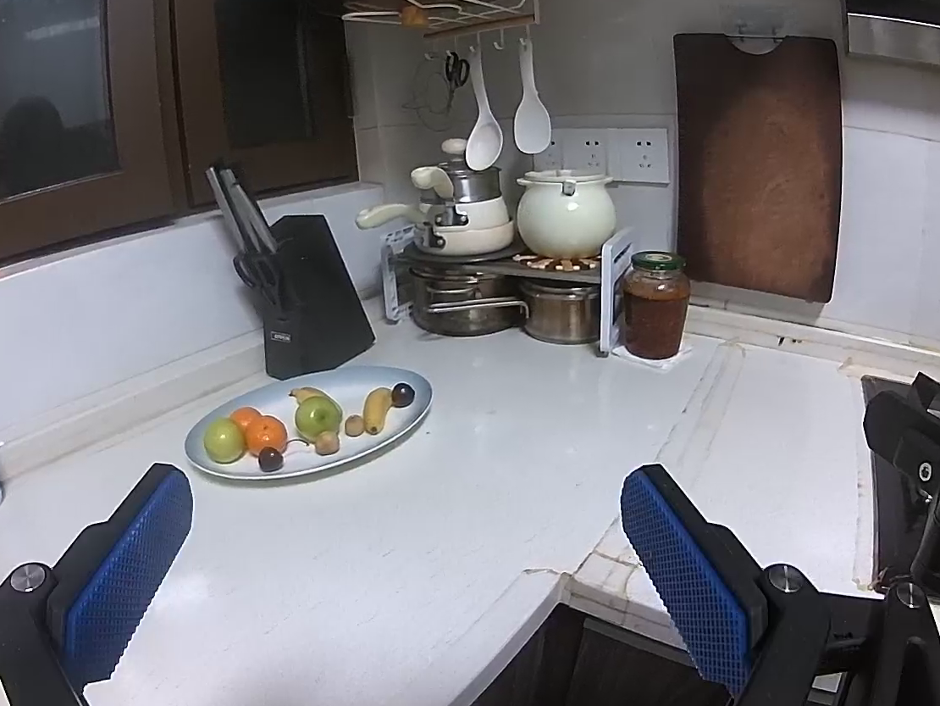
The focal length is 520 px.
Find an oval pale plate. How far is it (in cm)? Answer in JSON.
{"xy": [409, 423], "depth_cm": 59.8}
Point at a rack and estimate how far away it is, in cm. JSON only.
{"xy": [539, 274], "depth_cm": 74.0}
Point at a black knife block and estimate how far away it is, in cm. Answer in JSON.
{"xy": [312, 296], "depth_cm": 72.9}
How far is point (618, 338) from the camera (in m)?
0.760
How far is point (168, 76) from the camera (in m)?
0.672
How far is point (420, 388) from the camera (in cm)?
66.0
